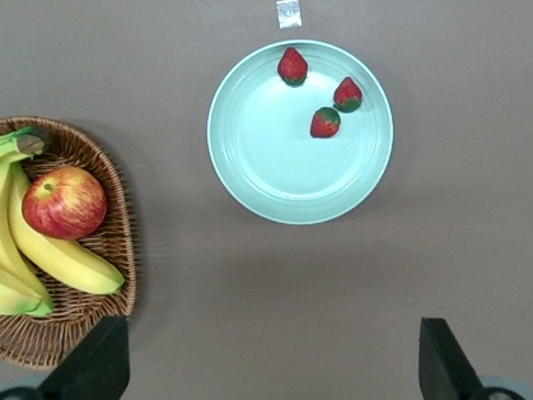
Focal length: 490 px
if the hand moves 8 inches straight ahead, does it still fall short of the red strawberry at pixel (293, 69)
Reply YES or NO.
YES

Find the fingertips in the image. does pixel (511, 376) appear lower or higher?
lower

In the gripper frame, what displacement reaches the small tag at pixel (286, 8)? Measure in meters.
0.012 meters left, 0.174 meters up, 0.388 meters forward

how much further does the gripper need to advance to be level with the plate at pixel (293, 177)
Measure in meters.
0.385 meters

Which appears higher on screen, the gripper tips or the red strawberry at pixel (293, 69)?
the red strawberry at pixel (293, 69)

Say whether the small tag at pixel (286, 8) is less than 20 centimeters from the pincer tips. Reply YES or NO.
NO

